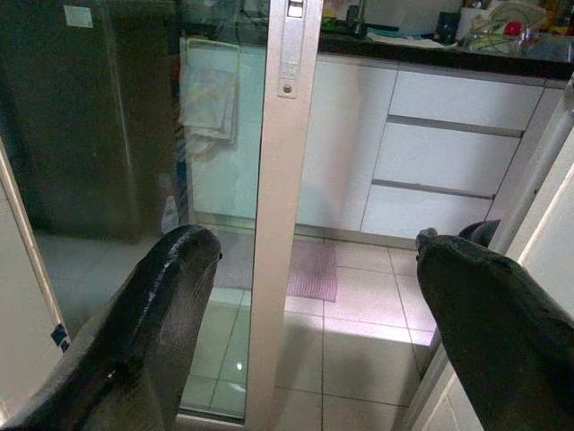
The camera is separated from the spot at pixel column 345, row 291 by 1.148 m.
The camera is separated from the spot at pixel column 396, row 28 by 0.982 m.
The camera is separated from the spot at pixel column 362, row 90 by 1.017 m.
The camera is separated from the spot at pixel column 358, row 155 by 1.119 m.
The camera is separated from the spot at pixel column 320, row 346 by 0.973 m.
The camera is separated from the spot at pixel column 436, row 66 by 0.977 m.
